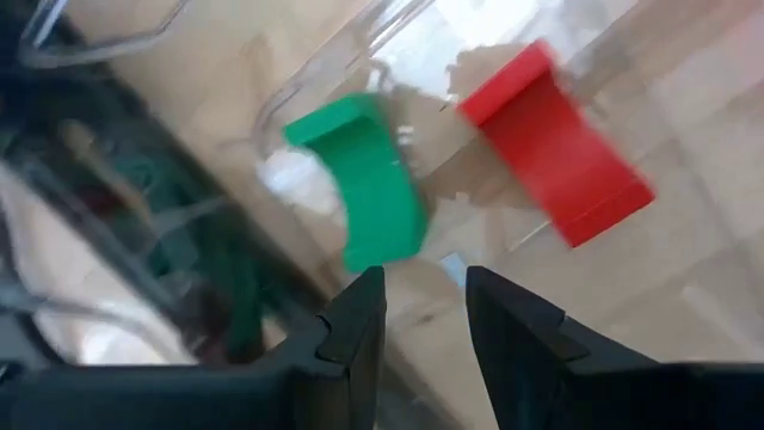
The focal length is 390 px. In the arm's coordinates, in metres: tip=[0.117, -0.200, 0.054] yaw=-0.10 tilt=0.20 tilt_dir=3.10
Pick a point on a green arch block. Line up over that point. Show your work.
Green arch block: at (369, 192)
Spot straight below the gripper: (438, 210)
Offset right in the image ≈ -0.025 m
Offset up in the image ≈ 0.014 m
Image right, in the arm's axes = (cos(yaw), sin(yaw)) = (cos(-0.10), sin(-0.10)) = (0.995, -0.100)
Image up, in the arm's axes = (-sin(yaw), cos(yaw)) = (0.100, 0.995)
Move = offset right * image right + offset up * image up = -0.025 * (0.995, -0.100) + 0.014 * (0.100, 0.995) = (-0.023, 0.016) m
New position = tip + move = (0.117, -0.200) + (-0.023, 0.016) = (0.094, -0.184) m
Distance to move = sqrt((-0.023)^2 + 0.016^2) = 0.028 m
Lined up to begin with (within 0.02 m)? 0.028 >= 0.02, so no
